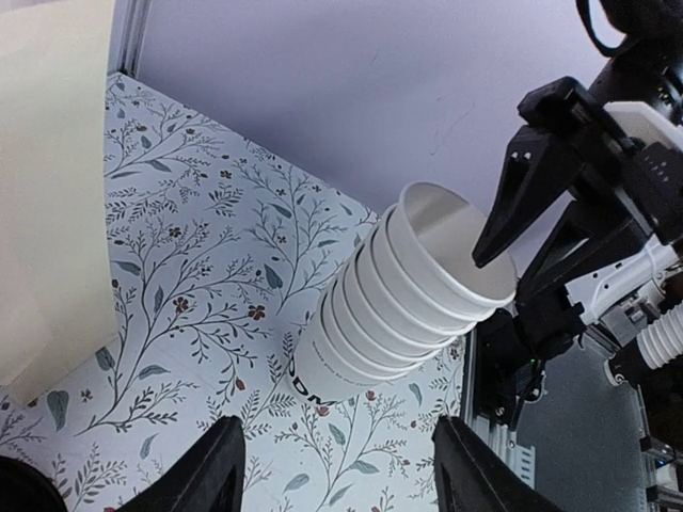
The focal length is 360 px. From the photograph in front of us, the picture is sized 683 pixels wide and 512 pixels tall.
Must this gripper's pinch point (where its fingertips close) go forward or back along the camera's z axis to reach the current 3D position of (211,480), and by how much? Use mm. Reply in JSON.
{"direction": "back", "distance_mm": 26}

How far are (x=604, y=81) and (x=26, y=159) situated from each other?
27.5 centimetres

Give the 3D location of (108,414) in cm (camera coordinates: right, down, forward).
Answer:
(-18.0, 12.8, 22.6)

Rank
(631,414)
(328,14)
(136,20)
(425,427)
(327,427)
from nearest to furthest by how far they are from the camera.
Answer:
(327,427) → (425,427) → (328,14) → (136,20) → (631,414)

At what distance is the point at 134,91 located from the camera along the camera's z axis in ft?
1.626

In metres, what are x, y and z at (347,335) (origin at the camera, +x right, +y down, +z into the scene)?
(0.006, 0.053, 0.222)

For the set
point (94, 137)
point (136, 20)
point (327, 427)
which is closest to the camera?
point (94, 137)

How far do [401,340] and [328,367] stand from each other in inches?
2.90

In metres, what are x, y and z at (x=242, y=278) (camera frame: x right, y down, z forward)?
(-0.100, 0.029, 0.371)

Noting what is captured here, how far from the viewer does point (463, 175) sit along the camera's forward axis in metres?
0.545

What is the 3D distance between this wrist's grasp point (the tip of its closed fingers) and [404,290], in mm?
99

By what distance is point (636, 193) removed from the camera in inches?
5.35

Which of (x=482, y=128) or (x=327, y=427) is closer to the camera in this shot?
(x=327, y=427)

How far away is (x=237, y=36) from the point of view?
495 mm

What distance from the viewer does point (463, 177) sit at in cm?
54.8

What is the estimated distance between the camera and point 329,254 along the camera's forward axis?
45.2cm

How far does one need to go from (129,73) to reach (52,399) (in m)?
0.598

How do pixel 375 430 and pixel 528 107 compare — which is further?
pixel 375 430

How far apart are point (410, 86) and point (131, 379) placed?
494 mm

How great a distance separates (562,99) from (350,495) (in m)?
0.327

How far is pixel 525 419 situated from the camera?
40.7 cm

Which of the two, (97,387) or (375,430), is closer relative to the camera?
(97,387)

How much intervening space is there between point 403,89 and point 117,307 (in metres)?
0.458

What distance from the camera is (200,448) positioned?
7.2cm

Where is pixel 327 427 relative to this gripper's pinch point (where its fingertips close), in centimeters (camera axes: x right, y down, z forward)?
(-1.1, 10.9, 21.2)

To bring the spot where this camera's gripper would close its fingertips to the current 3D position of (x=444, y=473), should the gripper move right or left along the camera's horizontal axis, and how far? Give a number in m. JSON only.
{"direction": "right", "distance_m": 0.028}

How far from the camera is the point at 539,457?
0.374m
